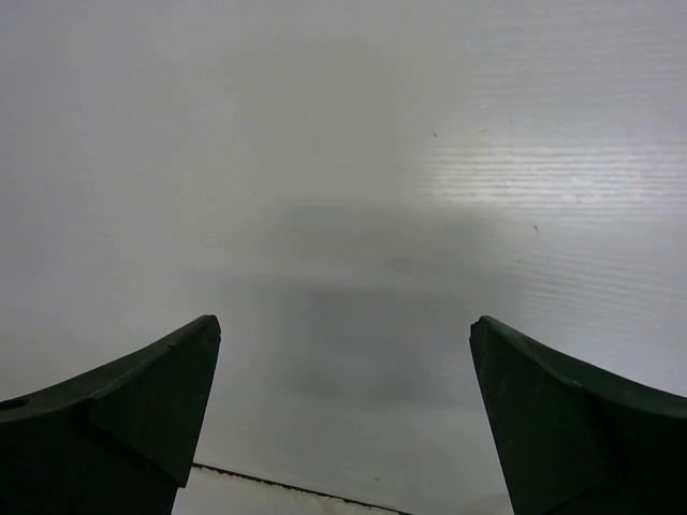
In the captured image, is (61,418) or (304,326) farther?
(304,326)

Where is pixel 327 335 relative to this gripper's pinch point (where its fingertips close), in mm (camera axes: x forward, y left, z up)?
(120, 12, -24)

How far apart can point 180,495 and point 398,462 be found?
166 mm

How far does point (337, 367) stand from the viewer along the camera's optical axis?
0.269 meters

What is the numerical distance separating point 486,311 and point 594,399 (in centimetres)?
16.9

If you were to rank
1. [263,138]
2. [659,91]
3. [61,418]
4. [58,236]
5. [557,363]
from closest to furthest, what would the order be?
[61,418]
[557,363]
[659,91]
[263,138]
[58,236]

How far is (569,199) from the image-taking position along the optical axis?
224 millimetres

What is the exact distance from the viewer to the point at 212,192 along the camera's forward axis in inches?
10.93

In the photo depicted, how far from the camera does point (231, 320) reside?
28.5cm

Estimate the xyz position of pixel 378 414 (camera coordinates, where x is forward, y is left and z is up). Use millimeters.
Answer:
(266, -17, -96)

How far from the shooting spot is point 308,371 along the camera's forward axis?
0.902 ft

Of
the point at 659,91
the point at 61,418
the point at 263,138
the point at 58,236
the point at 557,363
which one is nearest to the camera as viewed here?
the point at 61,418

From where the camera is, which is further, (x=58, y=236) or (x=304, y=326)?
(x=58, y=236)

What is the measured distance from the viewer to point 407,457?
264mm

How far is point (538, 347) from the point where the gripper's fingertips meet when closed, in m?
0.065

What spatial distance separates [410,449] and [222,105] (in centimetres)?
24.7

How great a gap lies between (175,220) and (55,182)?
0.354 ft

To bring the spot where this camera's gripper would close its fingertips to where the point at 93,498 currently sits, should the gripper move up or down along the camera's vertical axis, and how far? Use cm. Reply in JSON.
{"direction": "down", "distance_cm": 2.1}

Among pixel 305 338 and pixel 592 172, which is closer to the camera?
pixel 592 172

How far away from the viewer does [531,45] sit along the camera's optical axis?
0.712 feet

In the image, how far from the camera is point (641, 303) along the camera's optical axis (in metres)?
0.221

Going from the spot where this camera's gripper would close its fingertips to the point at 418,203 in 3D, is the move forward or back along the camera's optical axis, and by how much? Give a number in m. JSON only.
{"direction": "forward", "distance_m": 0.096}

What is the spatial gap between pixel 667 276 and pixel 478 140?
12.1cm

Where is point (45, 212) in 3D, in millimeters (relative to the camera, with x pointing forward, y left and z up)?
(317, 232, 38)

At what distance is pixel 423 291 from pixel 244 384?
139 mm

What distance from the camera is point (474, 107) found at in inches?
9.08

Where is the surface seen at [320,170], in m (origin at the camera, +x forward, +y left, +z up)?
(0.257, 0.019, 0.056)
